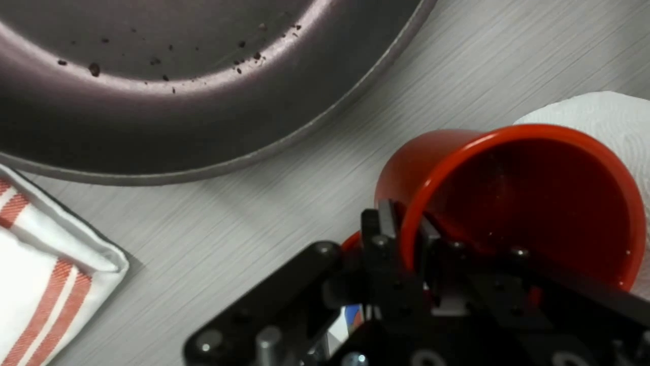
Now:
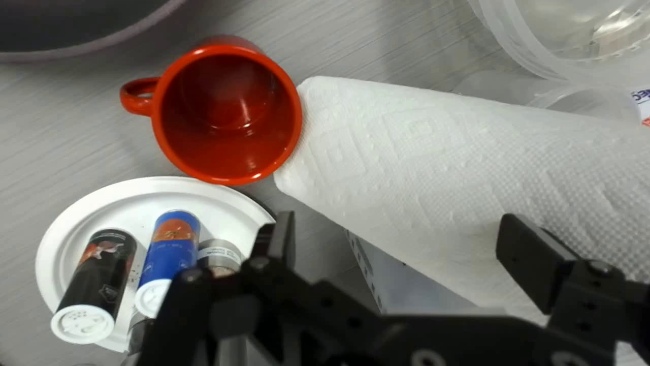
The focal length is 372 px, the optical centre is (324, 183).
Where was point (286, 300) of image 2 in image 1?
on the gripper
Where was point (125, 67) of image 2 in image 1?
[303, 147]
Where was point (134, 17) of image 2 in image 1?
[329, 92]
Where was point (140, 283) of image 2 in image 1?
out of view
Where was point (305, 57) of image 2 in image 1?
[509, 85]
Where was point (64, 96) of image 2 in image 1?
[246, 191]
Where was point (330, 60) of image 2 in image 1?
[541, 80]
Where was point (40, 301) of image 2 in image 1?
out of view
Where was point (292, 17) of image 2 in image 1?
[490, 41]
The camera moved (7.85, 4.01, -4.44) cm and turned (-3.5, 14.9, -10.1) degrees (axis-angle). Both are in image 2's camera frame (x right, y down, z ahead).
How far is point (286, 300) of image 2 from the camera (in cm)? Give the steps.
Match in image 1: it moves with the camera, so can't triangulate
Depth by eye ≈ 9.6 cm
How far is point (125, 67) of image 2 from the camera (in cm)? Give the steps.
Match in image 1: (303, 147)
Lens distortion: small
Without the rotation = (303, 147) rotated by (3.5, -14.9, 10.1) degrees = (211, 109)
Shift in x = 211 − 125 = 86 px
Pixels from centre = 211 − 324 = -113 px
Depth = (focal length × move right − pixels from centre × move ahead) ÷ shift = (372 × 7.85 − (-113) × (-4.44)) ÷ 86 = (2920.2 − 501.72) ÷ 86 = 2418.48 ÷ 86 = 28.1 cm
